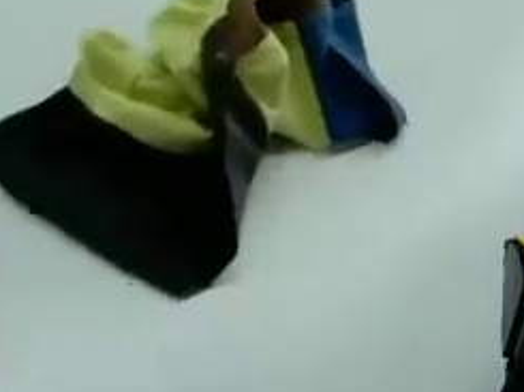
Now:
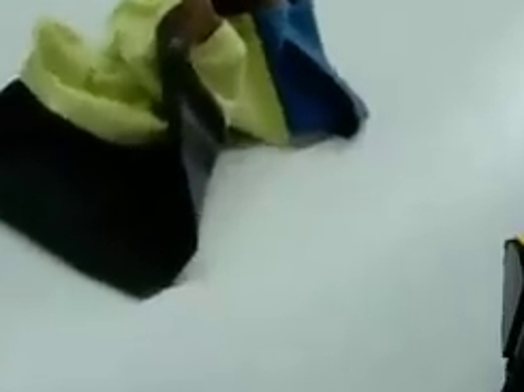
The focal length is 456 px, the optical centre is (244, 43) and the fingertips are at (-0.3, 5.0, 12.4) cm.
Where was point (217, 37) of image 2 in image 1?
[262, 47]
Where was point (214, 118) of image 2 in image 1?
[258, 126]
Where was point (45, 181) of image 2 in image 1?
[92, 186]
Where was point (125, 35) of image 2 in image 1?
[171, 48]
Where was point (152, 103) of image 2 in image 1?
[197, 113]
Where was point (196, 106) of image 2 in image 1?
[240, 117]
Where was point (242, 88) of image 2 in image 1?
[285, 97]
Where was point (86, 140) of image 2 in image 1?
[132, 146]
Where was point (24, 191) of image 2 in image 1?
[71, 196]
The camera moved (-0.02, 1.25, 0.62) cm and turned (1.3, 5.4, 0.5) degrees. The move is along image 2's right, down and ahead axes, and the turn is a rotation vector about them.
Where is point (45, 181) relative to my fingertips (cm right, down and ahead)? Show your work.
In image 1: (92, 186)
Lens distortion: too large to triangulate
Depth ≈ 21.8 cm
Right of the camera ≈ -10.6 cm
Down from the camera ≈ 7.3 cm
From the fingertips = (right, down, depth) - fingertips = (-10.6, 7.3, 21.8) - (-0.3, 5.0, 12.4) = (-10.3, 2.3, 9.4) cm
Between the fingers? no
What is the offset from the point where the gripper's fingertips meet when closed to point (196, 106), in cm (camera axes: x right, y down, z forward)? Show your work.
In image 1: (240, 117)
Lens distortion: small
With the camera's turn undone = (240, 117) rotated by (-1.3, -5.4, -0.5) degrees = (197, 128)
Shift in y = 128 - 106 = 22 px
Pixels from centre = 128 - 43 = 85 px
Depth = (focal length · move down - pixels from centre · move ahead) / shift = (456 · 1.25 - 85 · 0.62) / 22 = (570 - 52.7) / 22 = 517.3 / 22 = 23.5 cm
Right of the camera = (x - centre x) · depth / focal length = (196 - 244) · 23.5 / 456 = -2.5 cm
Down from the camera = (y - centre y) · depth / focal length = (106 - 43) · 23.5 / 456 = 3.2 cm
From the fingertips = (right, down, depth) - fingertips = (-2.5, 3.2, 23.5) - (-0.3, 5.0, 12.4) = (-2.2, -1.8, 11.1) cm
Between the fingers? no
